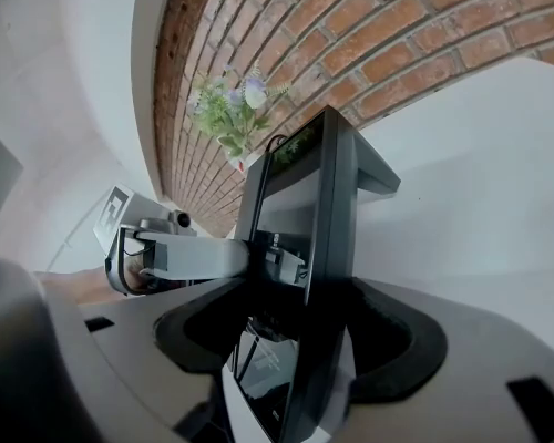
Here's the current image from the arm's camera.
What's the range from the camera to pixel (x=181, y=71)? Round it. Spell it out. forty-four centimetres
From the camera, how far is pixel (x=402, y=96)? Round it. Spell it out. twenty-two centimetres
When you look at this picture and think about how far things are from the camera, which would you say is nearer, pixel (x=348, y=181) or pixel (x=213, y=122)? pixel (x=348, y=181)
